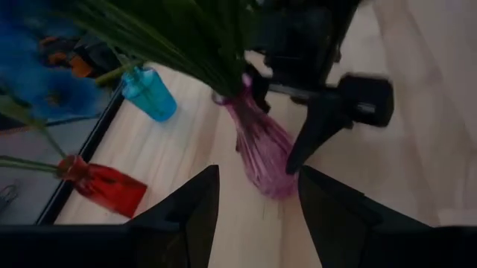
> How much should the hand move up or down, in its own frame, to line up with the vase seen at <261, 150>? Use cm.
In the tool frame, the vertical correction needed to align with the vase seen at <261, 150> is 3cm down.
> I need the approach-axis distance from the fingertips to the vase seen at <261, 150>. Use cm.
For the fingertips to be even with the vase seen at <261, 150>, the arm must advance 11cm.
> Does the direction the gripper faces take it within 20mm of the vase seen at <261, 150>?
nope
